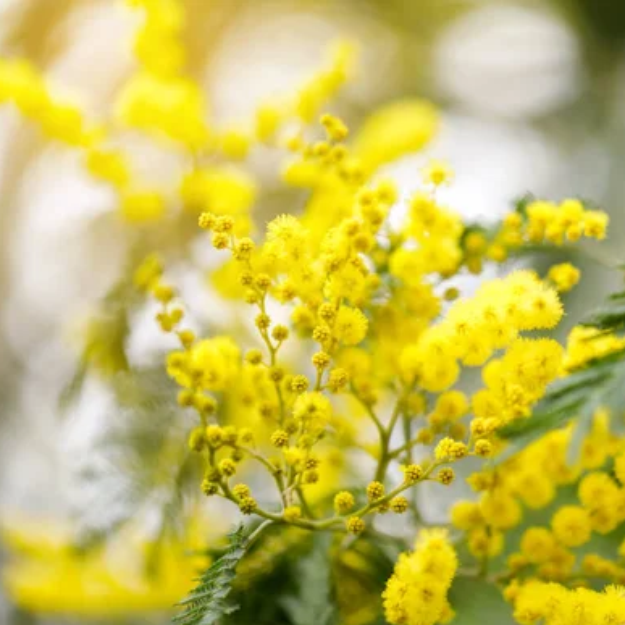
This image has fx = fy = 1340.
Q: How wide is the clustered yellow bloom @ x=362, y=357 where the fingers would close on it (cm)?
A: about 8.1 cm
Q: depth from camera for the flower cluster @ x=603, y=506
In cm, please.
A: about 24.5 cm
